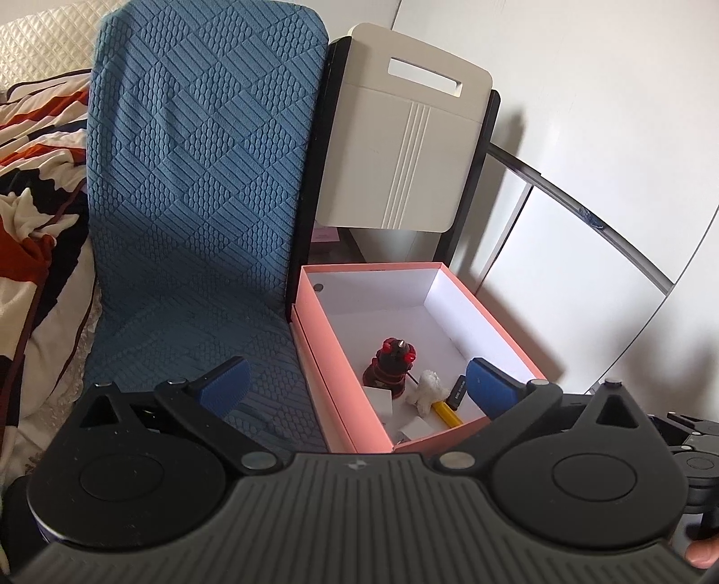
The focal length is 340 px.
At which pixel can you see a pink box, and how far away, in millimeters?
[332,372], 455 millimeters

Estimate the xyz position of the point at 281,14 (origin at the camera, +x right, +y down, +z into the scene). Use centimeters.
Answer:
(-10.9, -37.6, 35.2)

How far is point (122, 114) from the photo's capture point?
1.150ft

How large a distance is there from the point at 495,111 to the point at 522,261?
0.313 metres

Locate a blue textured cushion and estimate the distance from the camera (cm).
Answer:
[197,215], 48.7 cm

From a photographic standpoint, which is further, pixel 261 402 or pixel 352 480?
pixel 261 402

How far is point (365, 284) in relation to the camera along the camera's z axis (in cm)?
64.0

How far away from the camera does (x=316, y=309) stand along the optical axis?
50.5 cm

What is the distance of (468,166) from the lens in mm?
596

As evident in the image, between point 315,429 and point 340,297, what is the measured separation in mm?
263

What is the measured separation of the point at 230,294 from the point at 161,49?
44.4 centimetres

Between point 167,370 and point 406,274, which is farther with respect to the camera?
point 406,274

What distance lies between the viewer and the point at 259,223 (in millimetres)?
529

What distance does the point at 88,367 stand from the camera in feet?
1.277

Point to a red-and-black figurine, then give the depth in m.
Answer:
(390, 365), 0.503 m

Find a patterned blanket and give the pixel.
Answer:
(36, 179)

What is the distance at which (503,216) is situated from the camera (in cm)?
68.9

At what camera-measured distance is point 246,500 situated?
0.156 ft

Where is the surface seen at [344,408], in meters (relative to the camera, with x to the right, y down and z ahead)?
(-0.018, 0.165, 0.417)

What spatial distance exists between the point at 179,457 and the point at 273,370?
483 millimetres

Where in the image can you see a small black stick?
(459,390)

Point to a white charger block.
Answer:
(378,397)

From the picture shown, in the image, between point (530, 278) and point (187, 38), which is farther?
point (530, 278)
